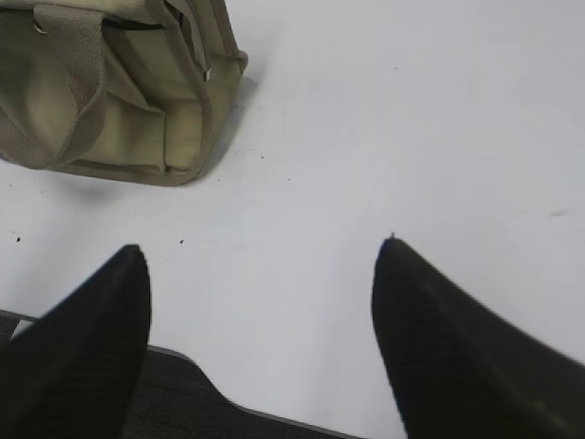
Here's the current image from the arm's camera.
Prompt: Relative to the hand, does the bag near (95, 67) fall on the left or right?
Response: left

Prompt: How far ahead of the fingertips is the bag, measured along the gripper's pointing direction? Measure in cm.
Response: roughly 23.2 cm

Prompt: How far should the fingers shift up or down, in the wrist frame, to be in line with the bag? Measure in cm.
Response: up by 0.6 cm

